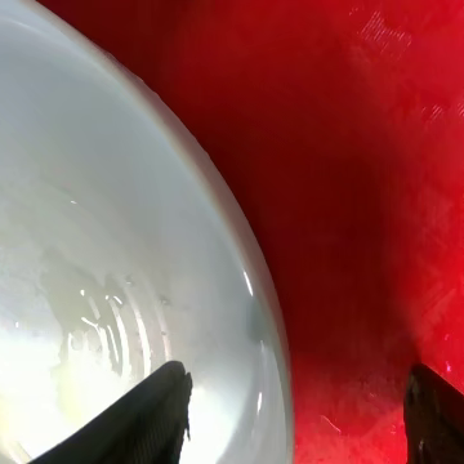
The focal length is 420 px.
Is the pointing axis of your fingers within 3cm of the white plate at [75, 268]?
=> no
